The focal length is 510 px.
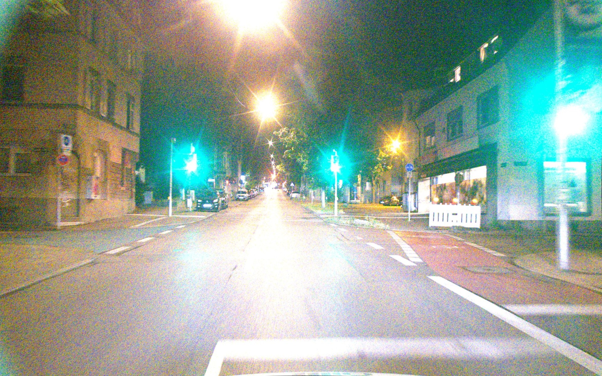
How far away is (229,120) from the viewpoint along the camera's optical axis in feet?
193

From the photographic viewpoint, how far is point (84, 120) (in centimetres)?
2268

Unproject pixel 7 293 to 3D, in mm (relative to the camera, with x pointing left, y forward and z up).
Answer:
(4486, 7620, -1557)

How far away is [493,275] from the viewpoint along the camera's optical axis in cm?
938

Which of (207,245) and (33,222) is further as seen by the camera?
(33,222)

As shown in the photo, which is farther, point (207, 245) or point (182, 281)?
point (207, 245)

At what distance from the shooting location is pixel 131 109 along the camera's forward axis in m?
29.5

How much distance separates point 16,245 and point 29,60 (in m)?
10.6

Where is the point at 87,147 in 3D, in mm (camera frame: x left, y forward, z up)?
(9955, 23103, 1642)

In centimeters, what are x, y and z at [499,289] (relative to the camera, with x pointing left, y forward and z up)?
(-306, 799, -158)

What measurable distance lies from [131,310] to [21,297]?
2.20m

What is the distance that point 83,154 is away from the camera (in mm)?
22914

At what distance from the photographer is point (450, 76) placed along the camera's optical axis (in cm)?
3224

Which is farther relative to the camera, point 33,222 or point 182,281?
point 33,222

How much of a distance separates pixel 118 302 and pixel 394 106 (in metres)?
67.2

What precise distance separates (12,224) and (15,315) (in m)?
17.6

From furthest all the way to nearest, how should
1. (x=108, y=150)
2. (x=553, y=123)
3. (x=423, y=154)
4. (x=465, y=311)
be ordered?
1. (x=423, y=154)
2. (x=108, y=150)
3. (x=553, y=123)
4. (x=465, y=311)

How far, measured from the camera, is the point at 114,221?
2478 centimetres

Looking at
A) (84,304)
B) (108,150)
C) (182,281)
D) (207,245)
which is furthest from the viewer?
(108,150)

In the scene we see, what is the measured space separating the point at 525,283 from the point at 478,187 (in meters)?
17.4

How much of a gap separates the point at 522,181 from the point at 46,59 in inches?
842

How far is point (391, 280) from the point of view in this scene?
8895 mm

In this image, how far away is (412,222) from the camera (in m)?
26.3
